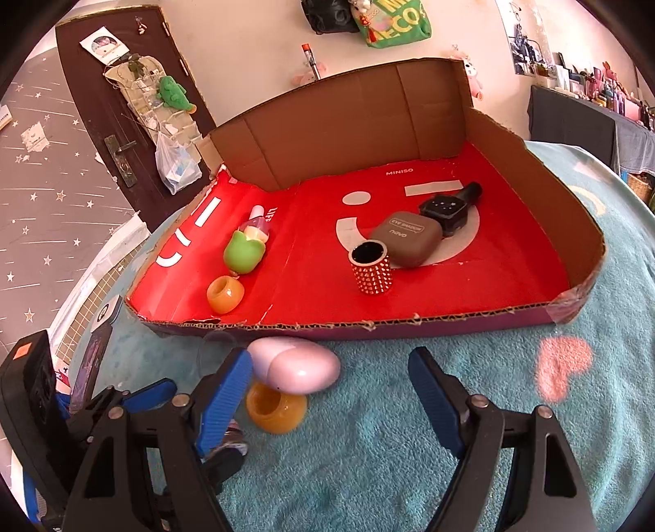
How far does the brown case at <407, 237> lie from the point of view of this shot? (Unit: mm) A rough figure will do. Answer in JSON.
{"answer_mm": 170}
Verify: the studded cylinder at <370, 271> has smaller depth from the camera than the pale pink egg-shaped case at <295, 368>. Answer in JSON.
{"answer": false}
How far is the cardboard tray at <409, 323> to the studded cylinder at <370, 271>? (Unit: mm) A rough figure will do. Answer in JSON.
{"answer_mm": 56}
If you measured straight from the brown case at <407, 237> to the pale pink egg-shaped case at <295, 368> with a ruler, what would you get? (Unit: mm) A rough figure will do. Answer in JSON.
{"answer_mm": 116}
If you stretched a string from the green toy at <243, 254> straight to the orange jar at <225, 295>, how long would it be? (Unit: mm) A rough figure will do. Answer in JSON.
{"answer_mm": 42}
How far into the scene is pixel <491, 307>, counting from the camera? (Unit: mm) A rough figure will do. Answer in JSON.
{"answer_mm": 130}
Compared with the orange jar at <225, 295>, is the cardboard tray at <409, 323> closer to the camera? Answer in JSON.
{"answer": true}
